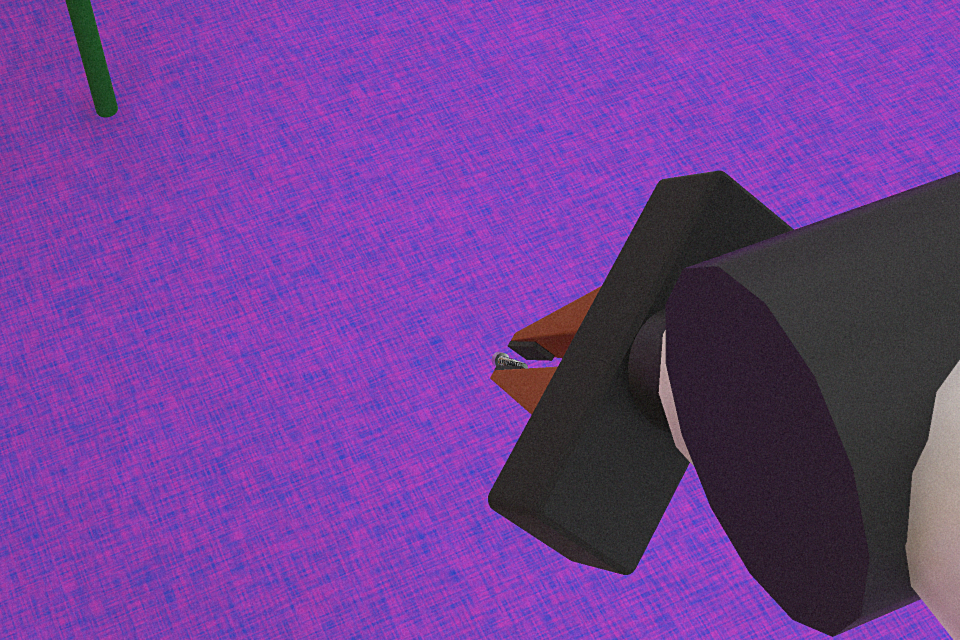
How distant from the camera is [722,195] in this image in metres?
0.50

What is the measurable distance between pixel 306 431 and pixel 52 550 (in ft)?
0.96

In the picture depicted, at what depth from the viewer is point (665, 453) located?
1.600 feet

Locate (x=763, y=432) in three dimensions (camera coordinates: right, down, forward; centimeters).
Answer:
(6.8, 2.7, 36.9)

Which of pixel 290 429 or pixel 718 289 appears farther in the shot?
pixel 290 429

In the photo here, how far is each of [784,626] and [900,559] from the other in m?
1.25

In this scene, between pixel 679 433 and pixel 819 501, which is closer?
pixel 819 501

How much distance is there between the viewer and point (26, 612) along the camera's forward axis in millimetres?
1557

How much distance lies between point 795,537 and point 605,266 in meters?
1.46

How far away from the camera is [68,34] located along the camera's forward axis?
2.05m

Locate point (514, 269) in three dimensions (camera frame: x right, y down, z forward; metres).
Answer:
(0.041, -0.059, 1.821)

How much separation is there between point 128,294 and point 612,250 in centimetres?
57.0

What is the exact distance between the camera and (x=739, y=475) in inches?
15.46

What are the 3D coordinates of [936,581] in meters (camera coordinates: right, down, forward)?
(0.097, 0.056, 0.328)

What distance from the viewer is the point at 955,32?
6.774 ft

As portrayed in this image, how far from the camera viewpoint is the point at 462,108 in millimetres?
1976

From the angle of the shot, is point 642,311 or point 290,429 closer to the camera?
point 642,311

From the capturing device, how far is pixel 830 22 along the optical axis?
2.08 metres

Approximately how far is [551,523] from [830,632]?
0.387 ft

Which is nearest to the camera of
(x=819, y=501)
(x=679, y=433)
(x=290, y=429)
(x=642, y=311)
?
(x=819, y=501)

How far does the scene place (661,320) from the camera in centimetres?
47.4

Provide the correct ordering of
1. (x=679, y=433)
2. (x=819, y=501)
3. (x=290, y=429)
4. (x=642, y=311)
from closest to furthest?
1. (x=819, y=501)
2. (x=679, y=433)
3. (x=642, y=311)
4. (x=290, y=429)

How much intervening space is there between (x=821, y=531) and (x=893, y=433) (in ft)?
0.11
